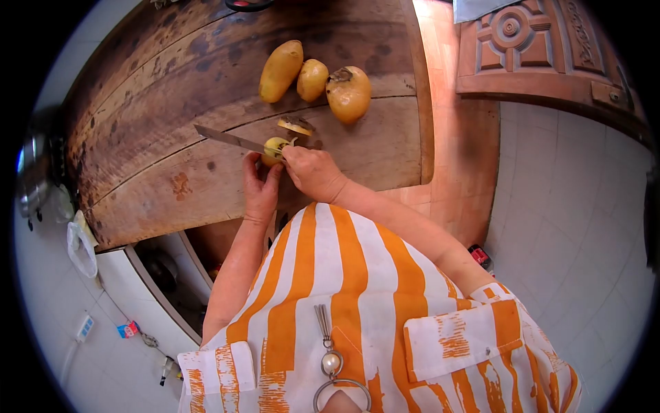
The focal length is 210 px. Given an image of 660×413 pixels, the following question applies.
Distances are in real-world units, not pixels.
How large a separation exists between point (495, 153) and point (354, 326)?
151.9cm

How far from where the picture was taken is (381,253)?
201mm

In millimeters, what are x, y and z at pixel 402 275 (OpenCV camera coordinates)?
(52, 46, 168)

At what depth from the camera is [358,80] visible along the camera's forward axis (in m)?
0.281

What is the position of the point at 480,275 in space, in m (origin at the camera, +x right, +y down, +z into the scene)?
(0.162, 0.064, 0.198)

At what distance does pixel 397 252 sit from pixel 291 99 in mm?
314

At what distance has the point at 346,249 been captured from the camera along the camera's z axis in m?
0.216

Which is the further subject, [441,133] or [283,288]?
[441,133]

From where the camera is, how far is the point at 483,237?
1.393 meters

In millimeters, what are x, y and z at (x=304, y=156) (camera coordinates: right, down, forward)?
(-51, -93, 296)

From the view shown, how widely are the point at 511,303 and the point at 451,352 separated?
0.196 feet

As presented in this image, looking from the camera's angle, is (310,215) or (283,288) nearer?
(283,288)

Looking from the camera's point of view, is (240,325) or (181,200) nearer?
(240,325)

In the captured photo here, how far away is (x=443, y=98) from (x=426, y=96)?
2.778ft

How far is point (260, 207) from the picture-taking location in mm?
331

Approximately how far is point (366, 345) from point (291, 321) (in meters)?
0.059

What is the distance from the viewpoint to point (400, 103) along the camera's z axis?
353 millimetres

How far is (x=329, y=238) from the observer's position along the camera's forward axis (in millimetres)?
244

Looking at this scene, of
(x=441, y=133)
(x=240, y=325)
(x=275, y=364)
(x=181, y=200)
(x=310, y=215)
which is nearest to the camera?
(x=275, y=364)

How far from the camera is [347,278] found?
0.180 m

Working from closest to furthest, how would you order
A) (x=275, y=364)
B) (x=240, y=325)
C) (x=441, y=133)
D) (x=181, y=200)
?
(x=275, y=364), (x=240, y=325), (x=181, y=200), (x=441, y=133)

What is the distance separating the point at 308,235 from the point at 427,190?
1124 millimetres

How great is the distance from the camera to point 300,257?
22.6cm
